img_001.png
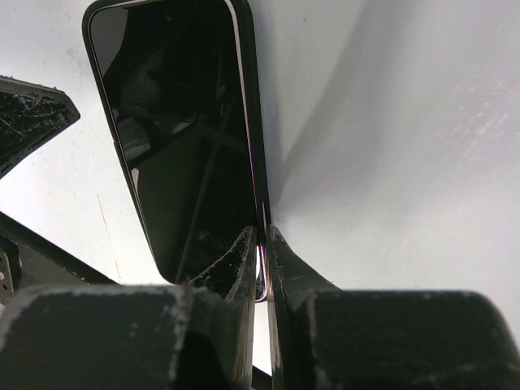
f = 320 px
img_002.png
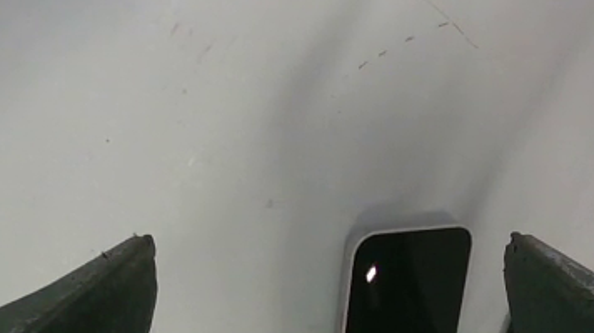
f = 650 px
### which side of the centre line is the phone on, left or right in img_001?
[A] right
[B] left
B

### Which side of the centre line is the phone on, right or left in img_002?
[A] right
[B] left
A

